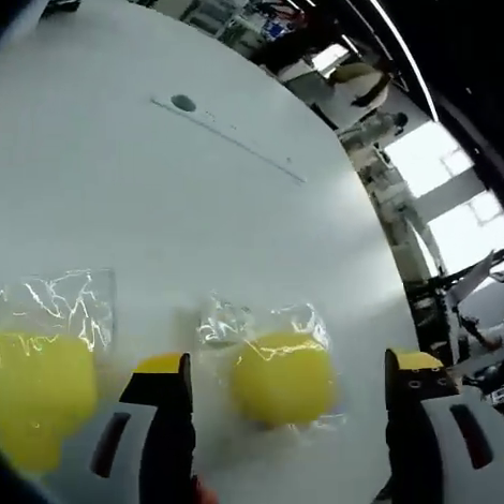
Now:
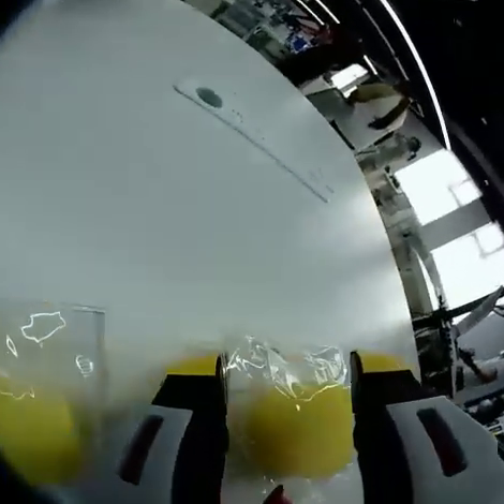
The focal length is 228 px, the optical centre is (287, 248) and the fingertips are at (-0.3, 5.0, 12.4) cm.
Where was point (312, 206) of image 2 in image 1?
[295, 192]
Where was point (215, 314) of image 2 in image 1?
[205, 282]
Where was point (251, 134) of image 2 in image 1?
[226, 131]
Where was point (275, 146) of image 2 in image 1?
[251, 139]
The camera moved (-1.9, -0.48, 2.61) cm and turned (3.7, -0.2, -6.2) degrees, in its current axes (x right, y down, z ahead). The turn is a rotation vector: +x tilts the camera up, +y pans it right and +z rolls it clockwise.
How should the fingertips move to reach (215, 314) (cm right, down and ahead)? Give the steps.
In image 1: (205, 282)
Lens distortion: too large to triangulate
Depth by eye ≈ 13.3 cm
Right of the camera ≈ -4.6 cm
Down from the camera ≈ 4.1 cm
From the fingertips = (right, down, depth) - fingertips = (-4.6, 4.1, 13.3) - (-0.3, 5.0, 12.4) = (-4.3, -0.9, 0.9) cm
Is that point where the fingertips would close? maybe
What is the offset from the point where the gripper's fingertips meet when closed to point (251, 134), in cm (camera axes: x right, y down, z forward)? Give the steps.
In image 1: (226, 131)
Lens distortion: too large to triangulate
Depth by eye ≈ 26.4 cm
Right of the camera ≈ -4.7 cm
Down from the camera ≈ -14.7 cm
From the fingertips = (right, down, depth) - fingertips = (-4.7, -14.7, 26.4) - (-0.3, 5.0, 12.4) = (-4.4, -19.7, 14.0) cm
Is that point where the fingertips would close? no
